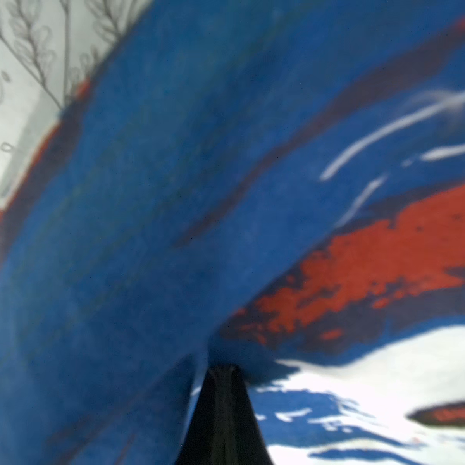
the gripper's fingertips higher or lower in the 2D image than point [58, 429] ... Higher
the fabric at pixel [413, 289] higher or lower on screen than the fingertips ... Higher
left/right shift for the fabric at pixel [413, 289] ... Right 5 cm
